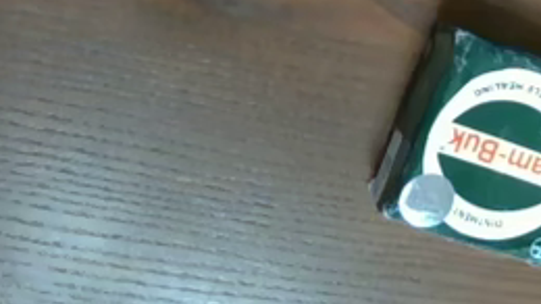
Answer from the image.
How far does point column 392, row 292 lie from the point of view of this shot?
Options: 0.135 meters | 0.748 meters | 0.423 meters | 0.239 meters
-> 0.239 meters
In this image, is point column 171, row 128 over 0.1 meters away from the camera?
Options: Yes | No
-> Yes
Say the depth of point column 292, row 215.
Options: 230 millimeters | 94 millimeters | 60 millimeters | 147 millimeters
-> 230 millimeters
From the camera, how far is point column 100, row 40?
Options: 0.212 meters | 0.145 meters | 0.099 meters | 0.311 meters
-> 0.212 meters
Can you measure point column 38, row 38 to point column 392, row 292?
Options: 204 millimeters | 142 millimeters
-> 142 millimeters
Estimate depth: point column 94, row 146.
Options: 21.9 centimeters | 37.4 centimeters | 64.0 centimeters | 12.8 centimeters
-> 21.9 centimeters
